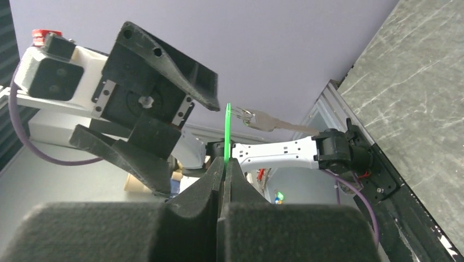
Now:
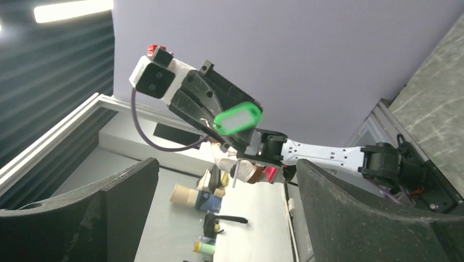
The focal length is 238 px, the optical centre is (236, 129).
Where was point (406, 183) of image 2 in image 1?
[356, 167]
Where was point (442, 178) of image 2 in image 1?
[387, 161]
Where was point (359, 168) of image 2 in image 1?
[314, 157]
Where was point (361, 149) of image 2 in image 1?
[312, 138]
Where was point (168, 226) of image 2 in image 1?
hidden
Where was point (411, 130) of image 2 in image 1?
[359, 113]
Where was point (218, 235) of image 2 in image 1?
hidden
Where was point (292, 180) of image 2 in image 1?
hidden
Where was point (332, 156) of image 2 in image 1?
[285, 150]
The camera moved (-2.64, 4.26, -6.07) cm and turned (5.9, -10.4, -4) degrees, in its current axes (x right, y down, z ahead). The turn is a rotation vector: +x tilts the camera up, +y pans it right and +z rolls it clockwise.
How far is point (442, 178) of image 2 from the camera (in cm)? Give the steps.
Match in image 1: (387, 161)
Lens distortion: small
With the camera's turn undone = (387, 161) rotated by (-5.9, 10.4, 4) degrees = (457, 207)
Shift in y = 207 - 178 = 29 px
Pixels from centre = 207 - 129 = 78 px
Depth = (focal length * move down - pixels from centre * move ahead) / shift = (238 * 4.26 - 78 * (-6.07)) / 29 = (1013.88 - (-473.46)) / 29 = 1487.34 / 29 = 51.3 cm
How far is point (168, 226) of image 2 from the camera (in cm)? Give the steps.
Match in image 1: hidden, so can't triangulate
Estimated depth: about 277.3 cm
